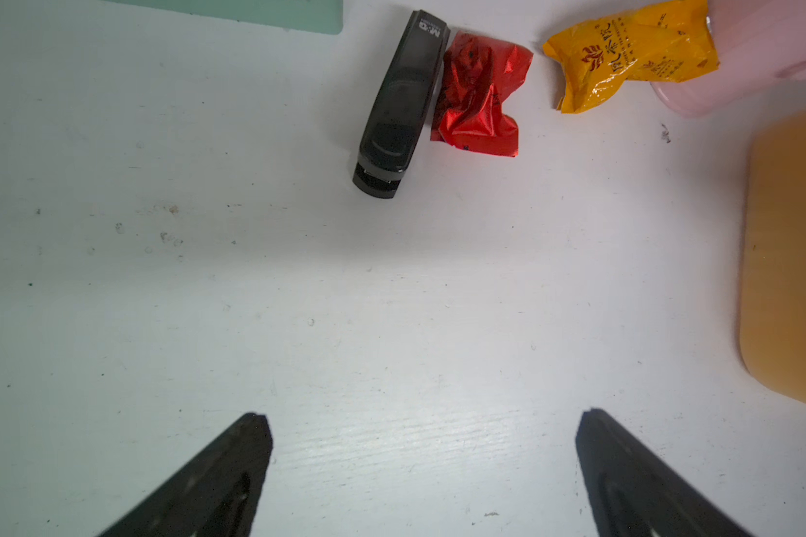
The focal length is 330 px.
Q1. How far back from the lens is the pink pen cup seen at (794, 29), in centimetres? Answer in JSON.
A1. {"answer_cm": 19.4}

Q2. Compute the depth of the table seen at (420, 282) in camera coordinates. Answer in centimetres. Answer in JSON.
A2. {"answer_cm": 21.8}

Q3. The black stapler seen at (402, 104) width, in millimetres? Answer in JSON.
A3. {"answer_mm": 29}

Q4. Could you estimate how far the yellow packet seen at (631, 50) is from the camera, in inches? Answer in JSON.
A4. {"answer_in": 8.5}

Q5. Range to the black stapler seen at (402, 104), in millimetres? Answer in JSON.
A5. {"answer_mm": 180}

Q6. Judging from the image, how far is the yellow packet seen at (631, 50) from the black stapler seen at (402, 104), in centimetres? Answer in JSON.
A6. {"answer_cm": 16.1}

